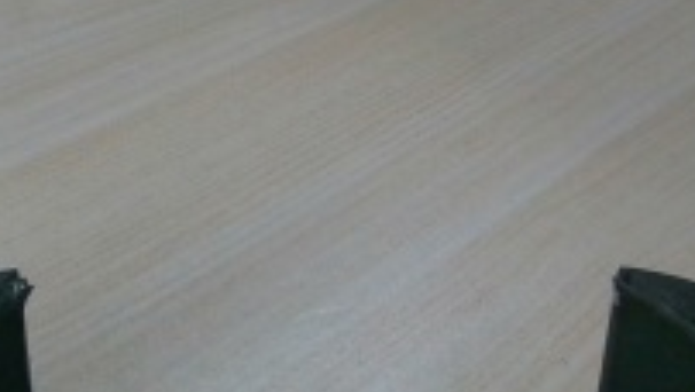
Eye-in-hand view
| distance camera to point column 596, row 266 | 162 mm. |
| depth margin point column 87, row 94 over point column 373, row 314 | 36 mm. |
| farther of point column 32, row 304 and point column 455, row 208 | Point column 455, row 208. |
| point column 60, row 369 distance from lens | 125 mm. |
| depth reading for point column 593, row 159 | 188 mm. |
